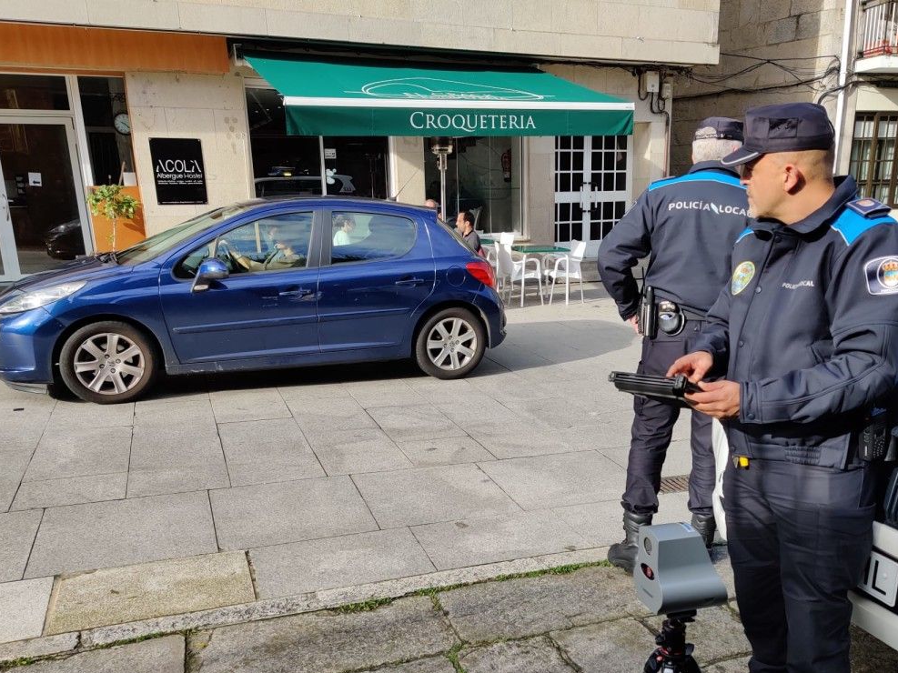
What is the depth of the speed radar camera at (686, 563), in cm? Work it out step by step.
Edges: (634, 583), (724, 583)
True size ≈ 23.4 cm
Size in pixels = 724 − 634 = 90 px
Focal length ≈ 850 px
Distance from the camera = focal length × true size ÷ size in pixels = 850 × 23.4 ÷ 90 = 221.0 cm
